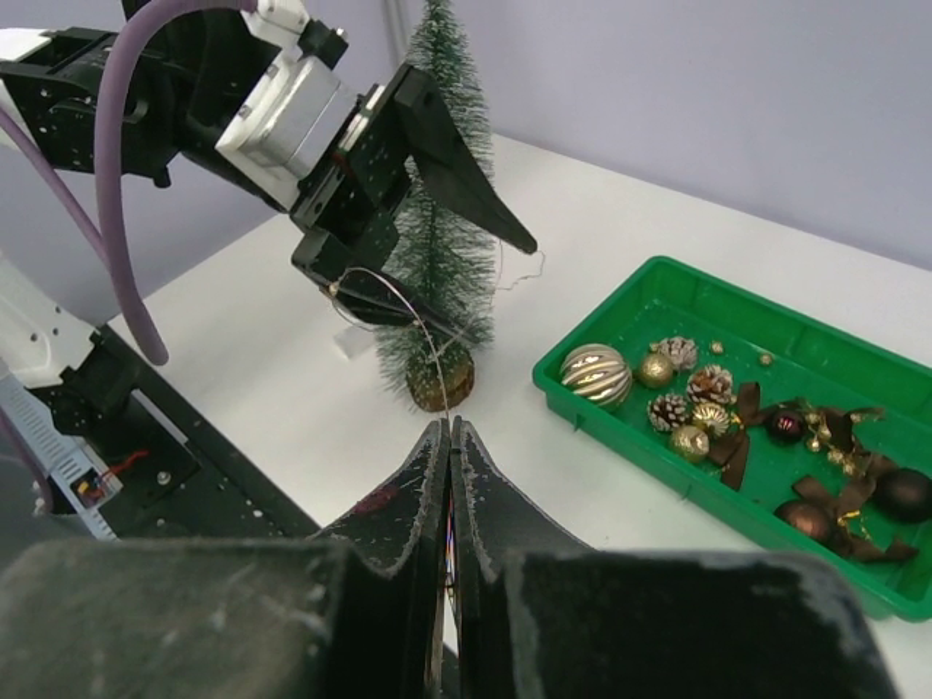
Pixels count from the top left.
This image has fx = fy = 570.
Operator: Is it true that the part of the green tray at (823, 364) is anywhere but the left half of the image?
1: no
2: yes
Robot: 2: yes
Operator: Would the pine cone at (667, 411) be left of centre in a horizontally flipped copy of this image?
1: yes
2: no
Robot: 1: yes
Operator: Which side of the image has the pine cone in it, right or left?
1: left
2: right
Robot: 2: right
